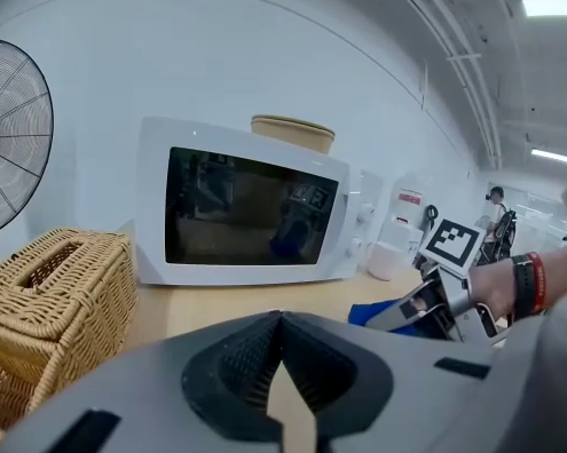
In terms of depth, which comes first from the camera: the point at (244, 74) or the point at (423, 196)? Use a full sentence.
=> Between the point at (244, 74) and the point at (423, 196), the one more in the foreground is the point at (244, 74).
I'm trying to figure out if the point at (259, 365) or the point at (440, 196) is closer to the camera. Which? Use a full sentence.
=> Comparing the point at (259, 365) and the point at (440, 196), the smaller distance from the camera belongs to the point at (259, 365).
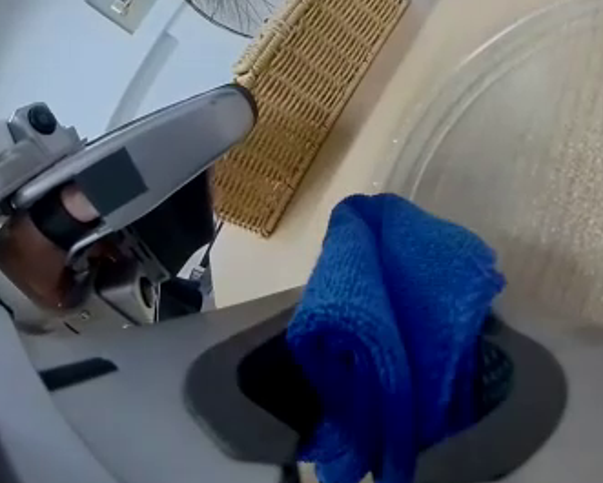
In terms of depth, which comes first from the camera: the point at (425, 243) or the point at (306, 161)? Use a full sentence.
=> Between the point at (425, 243) and the point at (306, 161), the one more in the foreground is the point at (425, 243).
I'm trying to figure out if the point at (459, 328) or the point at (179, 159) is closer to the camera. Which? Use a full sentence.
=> Comparing the point at (459, 328) and the point at (179, 159), the smaller distance from the camera belongs to the point at (459, 328).
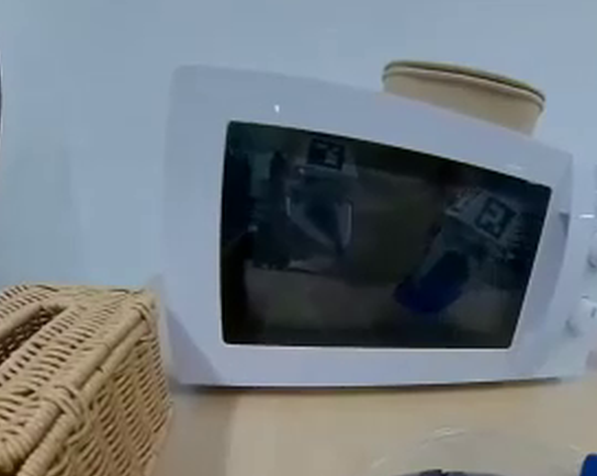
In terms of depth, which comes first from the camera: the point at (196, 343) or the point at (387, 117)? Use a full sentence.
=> Between the point at (196, 343) and the point at (387, 117), the one more in the foreground is the point at (387, 117).
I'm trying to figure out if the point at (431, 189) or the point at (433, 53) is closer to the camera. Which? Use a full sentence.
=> Comparing the point at (431, 189) and the point at (433, 53), the smaller distance from the camera belongs to the point at (431, 189).
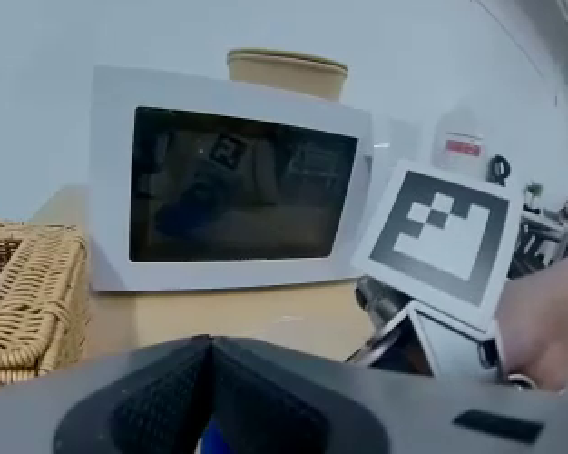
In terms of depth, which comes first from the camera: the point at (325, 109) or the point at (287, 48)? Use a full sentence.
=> Between the point at (325, 109) and the point at (287, 48), the one more in the foreground is the point at (325, 109).
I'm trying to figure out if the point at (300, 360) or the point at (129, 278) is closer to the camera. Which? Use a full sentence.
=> Comparing the point at (300, 360) and the point at (129, 278), the smaller distance from the camera belongs to the point at (300, 360).
